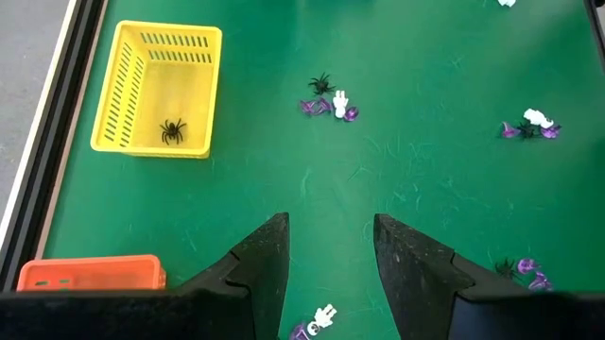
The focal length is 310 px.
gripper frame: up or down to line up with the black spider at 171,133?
For pointing at the black spider at 171,133, the required vertical shift in gripper coordinates is down.
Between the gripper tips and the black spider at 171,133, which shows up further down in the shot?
In the shot, the gripper tips appear further down.
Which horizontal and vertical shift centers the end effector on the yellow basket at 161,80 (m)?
Shift 0.189 m left and 0.034 m up.
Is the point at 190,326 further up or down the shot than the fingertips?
The point at 190,326 is further down in the shot.
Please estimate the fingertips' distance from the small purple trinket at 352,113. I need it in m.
Around 0.300 m to the small purple trinket at 352,113.
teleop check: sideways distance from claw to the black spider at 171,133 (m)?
Maybe 0.168 m left.
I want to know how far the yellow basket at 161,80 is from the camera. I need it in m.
About 0.376 m from the camera.
